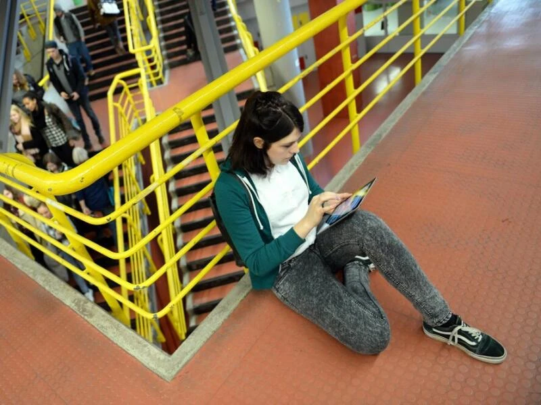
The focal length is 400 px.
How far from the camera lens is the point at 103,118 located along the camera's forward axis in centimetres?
783

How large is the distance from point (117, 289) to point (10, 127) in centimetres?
229

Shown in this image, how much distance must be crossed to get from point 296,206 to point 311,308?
1.46 ft

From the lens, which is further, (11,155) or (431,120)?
(431,120)

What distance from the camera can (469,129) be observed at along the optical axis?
9.38 feet

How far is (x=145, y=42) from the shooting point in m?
8.03

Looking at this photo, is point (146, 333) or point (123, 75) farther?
point (123, 75)

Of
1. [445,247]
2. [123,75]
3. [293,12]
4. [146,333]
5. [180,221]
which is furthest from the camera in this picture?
[293,12]

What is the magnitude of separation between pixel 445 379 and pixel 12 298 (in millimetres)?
2426

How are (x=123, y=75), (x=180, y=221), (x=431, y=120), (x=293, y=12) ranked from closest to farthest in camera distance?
(x=431, y=120)
(x=123, y=75)
(x=180, y=221)
(x=293, y=12)

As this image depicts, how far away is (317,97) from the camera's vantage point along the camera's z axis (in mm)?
2486

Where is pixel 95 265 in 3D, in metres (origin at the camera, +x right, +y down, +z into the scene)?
(-0.82, 0.30, 1.88)

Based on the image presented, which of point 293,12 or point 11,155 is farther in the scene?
point 293,12

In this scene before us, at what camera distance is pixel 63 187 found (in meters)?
1.46

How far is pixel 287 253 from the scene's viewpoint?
1.56 metres

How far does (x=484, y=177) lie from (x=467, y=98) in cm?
113

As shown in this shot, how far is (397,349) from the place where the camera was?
1.65 metres

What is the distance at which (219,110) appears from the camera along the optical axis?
545 cm

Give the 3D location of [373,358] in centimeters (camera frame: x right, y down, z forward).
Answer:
(42, 64, 163)

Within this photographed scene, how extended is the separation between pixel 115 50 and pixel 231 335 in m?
9.07

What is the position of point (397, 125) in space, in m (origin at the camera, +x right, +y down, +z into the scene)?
(0.99, -0.59, 3.11)

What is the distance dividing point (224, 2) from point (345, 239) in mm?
8793

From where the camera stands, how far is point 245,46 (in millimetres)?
6121
